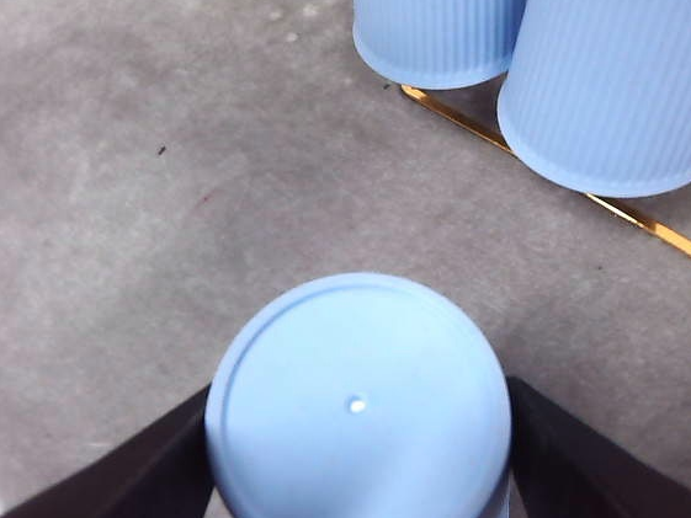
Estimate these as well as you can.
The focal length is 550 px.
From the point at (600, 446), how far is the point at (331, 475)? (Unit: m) Around 0.045m, point to point.
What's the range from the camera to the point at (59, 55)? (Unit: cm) Around 34.4cm.
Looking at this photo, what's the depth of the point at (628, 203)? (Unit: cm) Depth: 23.4cm.
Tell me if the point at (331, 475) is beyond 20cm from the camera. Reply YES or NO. NO
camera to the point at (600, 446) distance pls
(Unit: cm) It's roughly 9.0cm from the lens.
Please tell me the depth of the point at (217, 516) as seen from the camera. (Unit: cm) Approximately 20.2cm.
